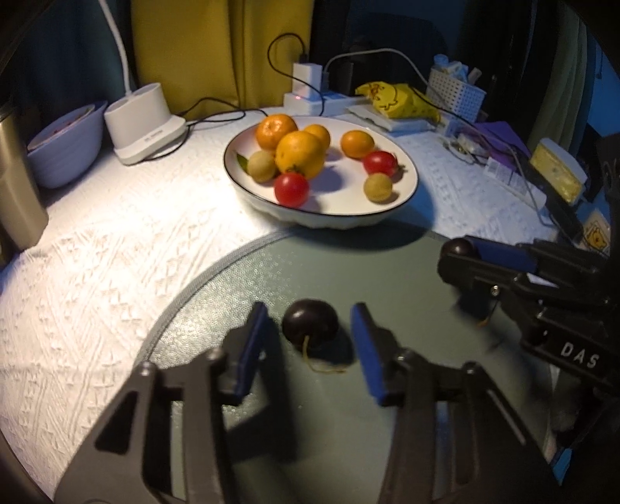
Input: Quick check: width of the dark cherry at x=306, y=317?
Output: 28mm
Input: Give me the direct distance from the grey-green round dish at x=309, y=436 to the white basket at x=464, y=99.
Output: 534mm
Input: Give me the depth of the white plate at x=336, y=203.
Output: 190mm
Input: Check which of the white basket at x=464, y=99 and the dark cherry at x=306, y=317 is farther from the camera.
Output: the white basket
